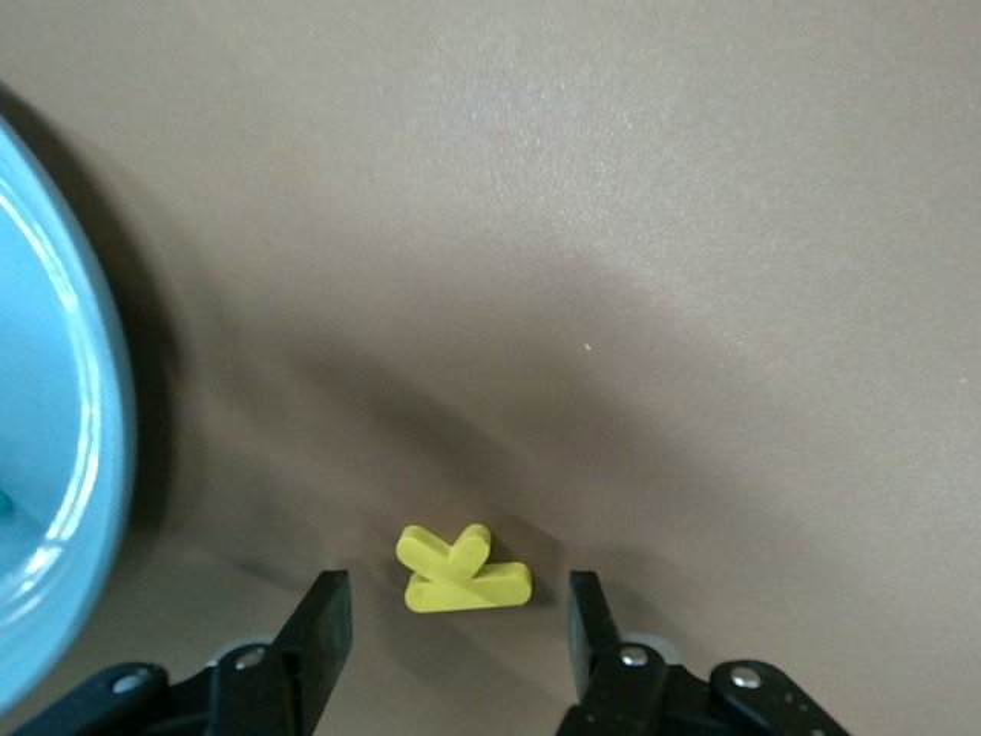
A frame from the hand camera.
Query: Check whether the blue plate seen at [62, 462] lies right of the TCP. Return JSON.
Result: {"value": false}
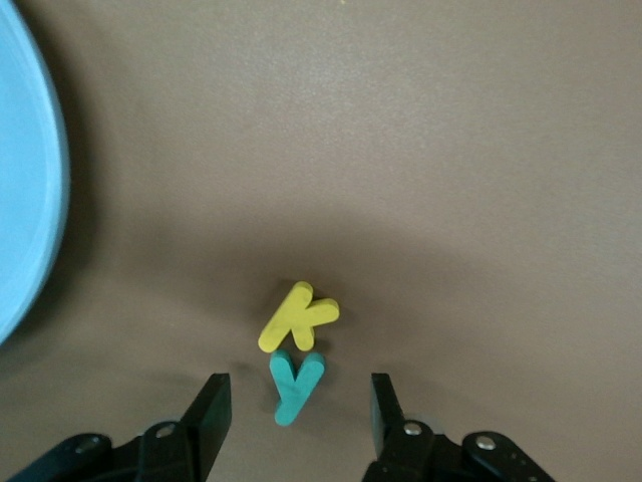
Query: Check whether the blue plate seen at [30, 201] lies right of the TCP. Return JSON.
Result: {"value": false}
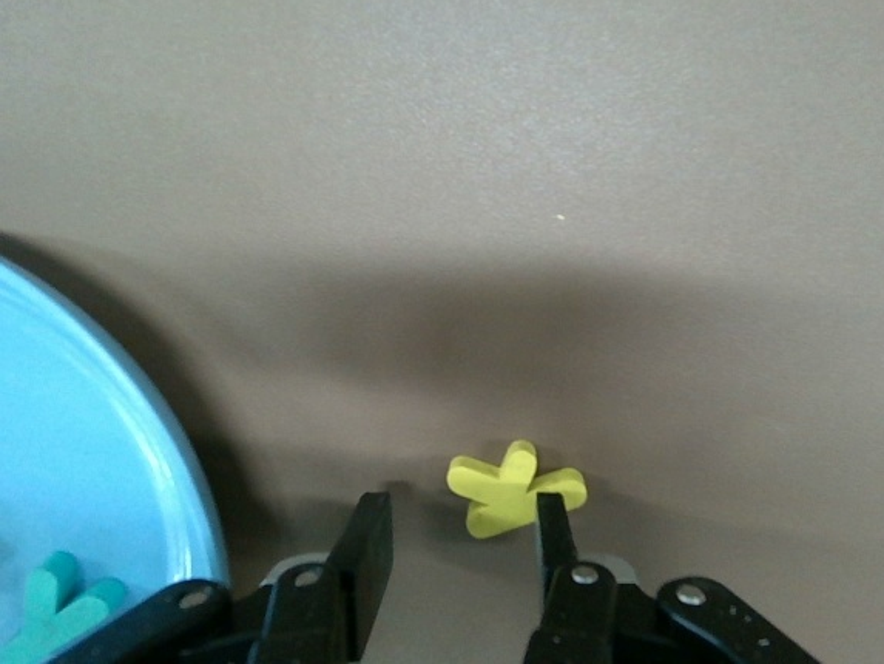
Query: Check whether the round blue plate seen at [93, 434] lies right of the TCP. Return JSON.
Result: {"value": false}
